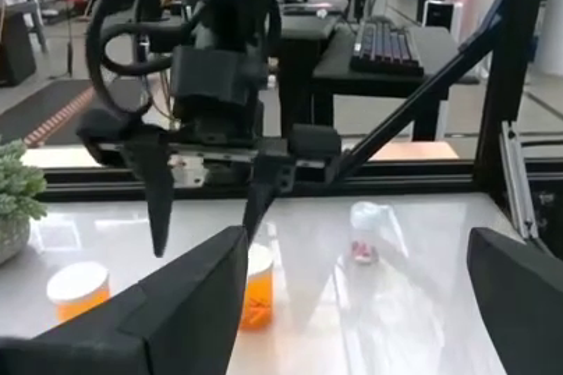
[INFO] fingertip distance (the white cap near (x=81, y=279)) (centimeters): 35
